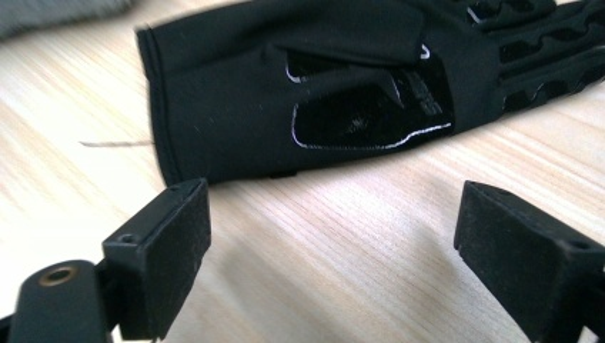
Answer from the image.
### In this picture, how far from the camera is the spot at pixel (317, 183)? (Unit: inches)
4.8 inches

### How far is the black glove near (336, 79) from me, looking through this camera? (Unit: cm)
12.3 centimetres

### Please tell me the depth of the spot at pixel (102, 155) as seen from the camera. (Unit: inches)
5.0 inches

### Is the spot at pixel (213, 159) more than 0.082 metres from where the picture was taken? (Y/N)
Y

